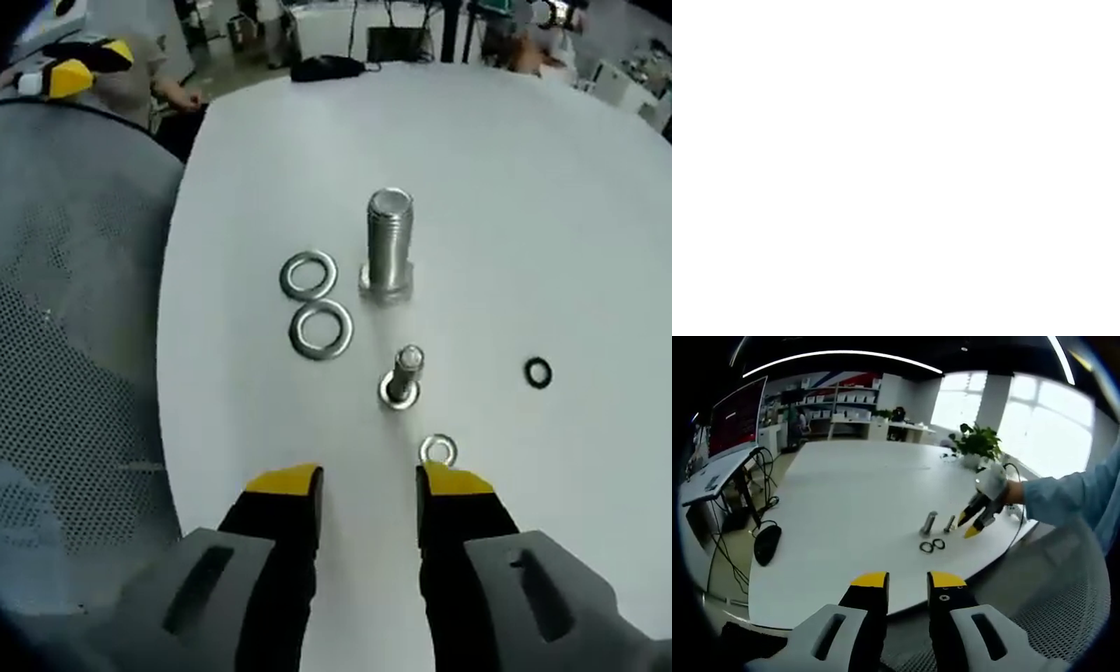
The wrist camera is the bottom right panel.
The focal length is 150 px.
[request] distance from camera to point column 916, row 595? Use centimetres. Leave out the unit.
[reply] 24
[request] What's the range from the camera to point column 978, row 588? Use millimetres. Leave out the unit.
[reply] 275
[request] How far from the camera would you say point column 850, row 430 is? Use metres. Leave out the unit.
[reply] 4.24
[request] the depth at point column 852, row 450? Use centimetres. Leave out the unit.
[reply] 82
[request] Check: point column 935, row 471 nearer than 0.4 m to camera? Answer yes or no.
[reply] No
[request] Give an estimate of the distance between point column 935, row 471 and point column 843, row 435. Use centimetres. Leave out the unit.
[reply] 465
